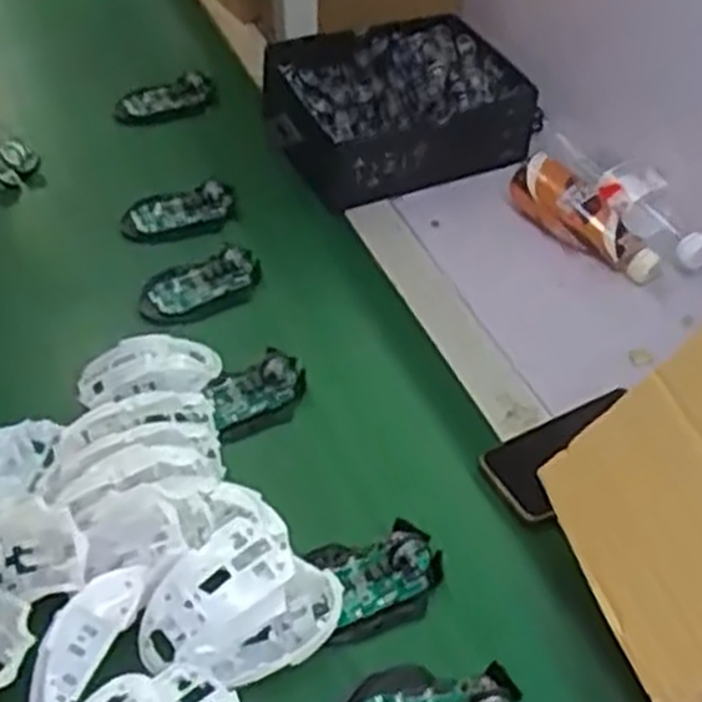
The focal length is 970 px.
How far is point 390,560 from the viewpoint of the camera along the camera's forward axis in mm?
667

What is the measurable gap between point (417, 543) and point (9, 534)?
0.276m

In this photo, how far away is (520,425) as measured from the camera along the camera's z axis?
30.56 inches

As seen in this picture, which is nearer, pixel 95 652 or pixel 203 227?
pixel 95 652

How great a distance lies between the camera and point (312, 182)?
93.2 cm

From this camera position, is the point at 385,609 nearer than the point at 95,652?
No

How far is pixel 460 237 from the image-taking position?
95.1 centimetres

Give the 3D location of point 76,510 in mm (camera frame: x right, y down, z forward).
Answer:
(-183, 107, 653)

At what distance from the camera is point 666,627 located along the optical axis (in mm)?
487

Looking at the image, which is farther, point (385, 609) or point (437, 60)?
point (437, 60)

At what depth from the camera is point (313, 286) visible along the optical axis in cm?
86.9

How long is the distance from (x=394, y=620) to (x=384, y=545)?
51mm

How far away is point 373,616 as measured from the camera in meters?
0.657

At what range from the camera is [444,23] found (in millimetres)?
1061

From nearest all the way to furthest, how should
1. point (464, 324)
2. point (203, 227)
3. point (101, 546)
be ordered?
1. point (101, 546)
2. point (464, 324)
3. point (203, 227)

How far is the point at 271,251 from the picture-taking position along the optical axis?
92.0cm

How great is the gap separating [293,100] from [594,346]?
0.397 meters

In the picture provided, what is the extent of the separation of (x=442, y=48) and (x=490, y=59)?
0.173 feet

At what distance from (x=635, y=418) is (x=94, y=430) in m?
0.381

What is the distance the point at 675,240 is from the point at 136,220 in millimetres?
517

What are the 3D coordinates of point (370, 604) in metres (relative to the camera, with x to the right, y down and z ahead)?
(0.014, 0.172, 0.658)

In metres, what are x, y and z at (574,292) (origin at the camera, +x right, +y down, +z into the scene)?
(0.209, -0.055, 0.904)

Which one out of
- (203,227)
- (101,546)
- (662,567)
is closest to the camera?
(662,567)
